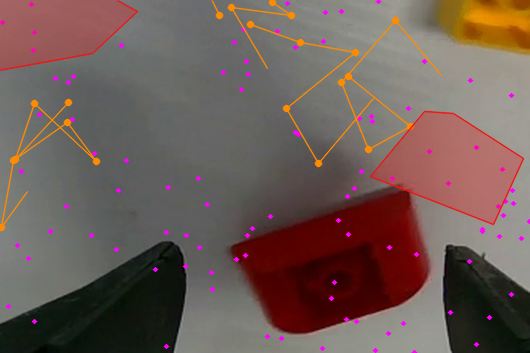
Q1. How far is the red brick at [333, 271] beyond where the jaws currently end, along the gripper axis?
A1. around 2.2 centimetres

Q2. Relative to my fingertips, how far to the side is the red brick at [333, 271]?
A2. right by 0.5 centimetres

